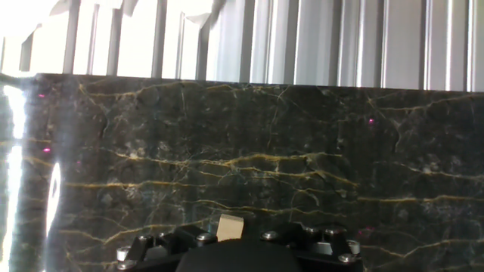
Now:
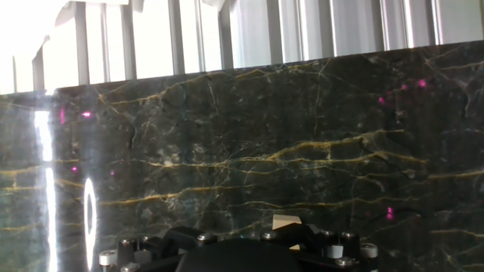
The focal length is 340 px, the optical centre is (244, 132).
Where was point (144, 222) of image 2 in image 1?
[103, 206]
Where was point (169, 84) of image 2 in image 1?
[145, 85]
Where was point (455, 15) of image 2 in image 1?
[398, 65]
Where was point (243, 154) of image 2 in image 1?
[202, 157]
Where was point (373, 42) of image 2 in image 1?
[327, 78]
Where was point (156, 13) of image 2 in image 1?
[143, 21]
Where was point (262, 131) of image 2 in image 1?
[222, 138]
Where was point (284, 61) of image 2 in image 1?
[250, 81]
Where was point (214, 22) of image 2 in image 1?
[195, 37]
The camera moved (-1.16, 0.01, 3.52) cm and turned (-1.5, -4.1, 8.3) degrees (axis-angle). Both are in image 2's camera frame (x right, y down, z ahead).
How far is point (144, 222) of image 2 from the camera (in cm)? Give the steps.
Match in image 1: (103, 206)
Lens distortion: small
Without the rotation = (103, 206) rotated by (1.5, 4.1, -8.3) degrees = (142, 212)
Parallax in y = 212 − 222 = -10 px
Pixels from centre = 212 − 132 = 80 px
Depth = (focal length × move down − pixels from centre × move ahead) / parallax = (340 × 0.01 − 80 × 3.52) / (-10) = (3.4 − 281.6) / (-10) = -278.2 / (-10) = 27.8 cm
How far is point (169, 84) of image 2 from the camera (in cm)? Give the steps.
Match in image 1: (145, 85)
Lens distortion: small
Without the rotation = (145, 85) rotated by (1.5, 4.1, -8.3) degrees = (164, 90)
Parallax in y = 90 − 84 = 6 px, too small to triangulate
Estimated depth ≈ 27.6 cm
